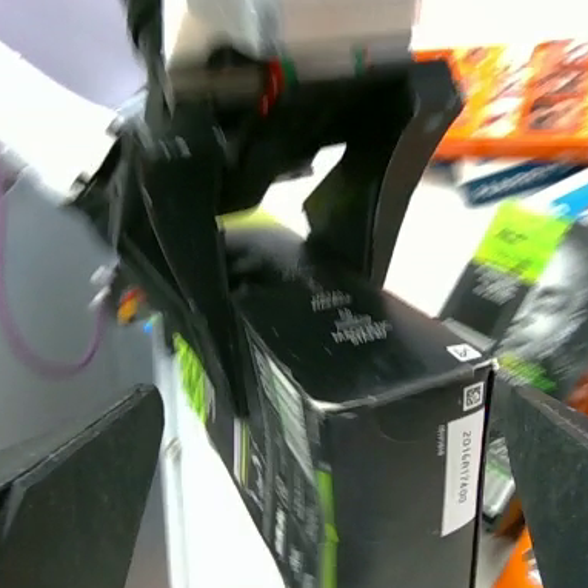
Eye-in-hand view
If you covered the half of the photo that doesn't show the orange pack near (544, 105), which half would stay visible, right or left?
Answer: Right
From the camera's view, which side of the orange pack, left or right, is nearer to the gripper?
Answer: Left
